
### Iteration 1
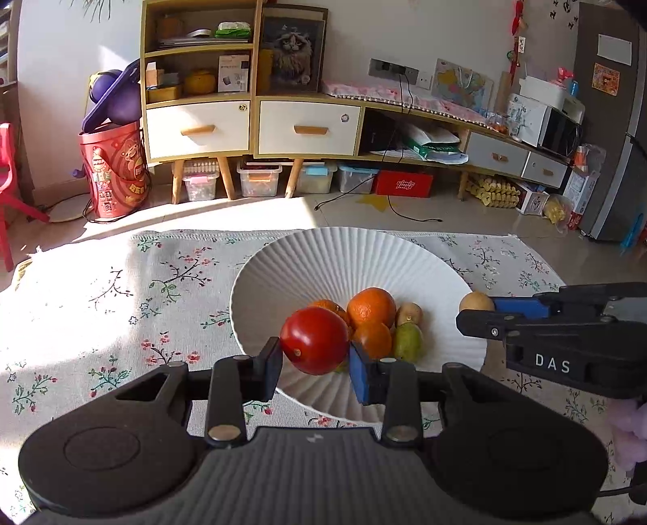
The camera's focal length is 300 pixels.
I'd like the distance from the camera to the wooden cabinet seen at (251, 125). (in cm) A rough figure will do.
91
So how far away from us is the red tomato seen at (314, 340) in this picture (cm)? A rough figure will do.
14
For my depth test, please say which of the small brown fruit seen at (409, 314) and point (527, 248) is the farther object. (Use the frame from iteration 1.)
point (527, 248)

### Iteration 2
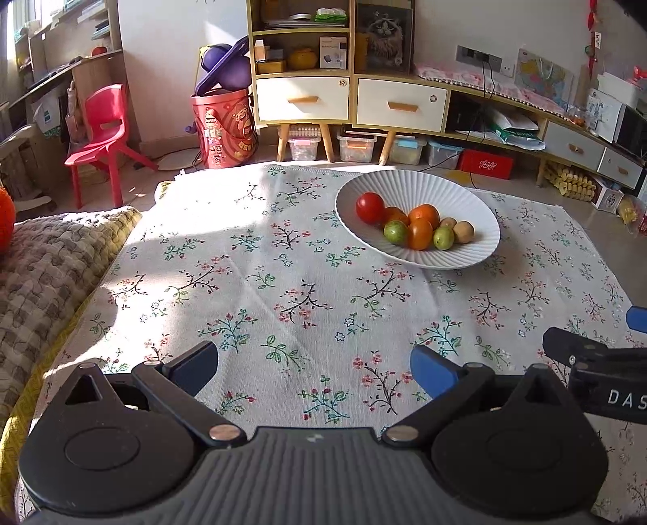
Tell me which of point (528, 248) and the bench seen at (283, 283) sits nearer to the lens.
bench seen at (283, 283)
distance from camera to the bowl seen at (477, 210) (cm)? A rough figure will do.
36
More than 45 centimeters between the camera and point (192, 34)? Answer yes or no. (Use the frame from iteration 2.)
Yes.

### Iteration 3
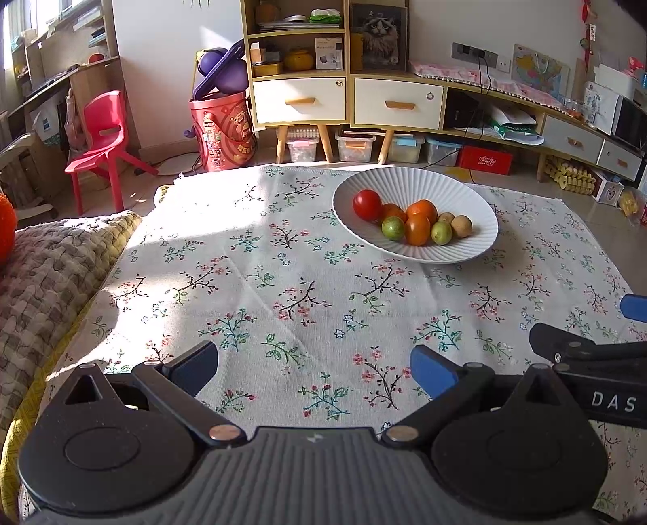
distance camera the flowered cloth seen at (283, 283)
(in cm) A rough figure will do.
31
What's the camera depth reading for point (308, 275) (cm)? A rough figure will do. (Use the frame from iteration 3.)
32
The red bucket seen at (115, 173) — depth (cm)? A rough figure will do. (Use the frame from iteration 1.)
86

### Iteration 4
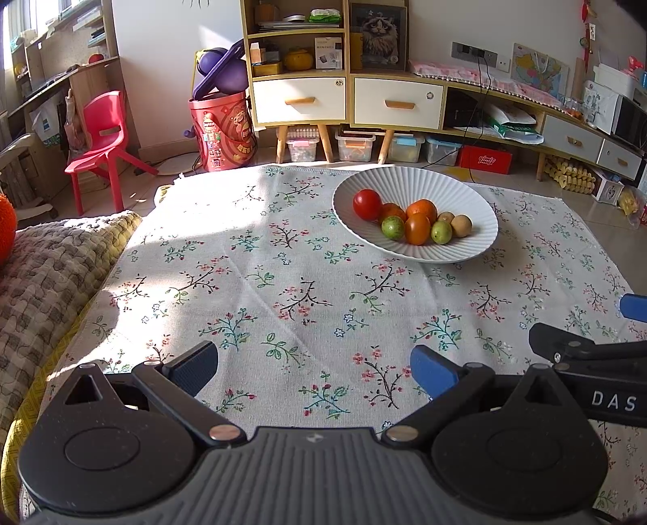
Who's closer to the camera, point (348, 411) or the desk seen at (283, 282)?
point (348, 411)
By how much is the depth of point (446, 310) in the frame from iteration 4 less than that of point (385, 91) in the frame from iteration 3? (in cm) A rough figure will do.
70
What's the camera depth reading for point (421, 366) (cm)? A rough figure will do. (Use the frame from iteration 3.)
12
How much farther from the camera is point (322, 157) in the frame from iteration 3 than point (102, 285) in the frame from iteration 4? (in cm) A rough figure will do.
96
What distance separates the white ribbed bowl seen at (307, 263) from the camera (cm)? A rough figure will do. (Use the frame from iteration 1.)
28
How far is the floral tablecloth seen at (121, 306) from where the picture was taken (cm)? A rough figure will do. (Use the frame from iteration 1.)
24
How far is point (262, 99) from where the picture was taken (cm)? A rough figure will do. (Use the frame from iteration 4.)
103
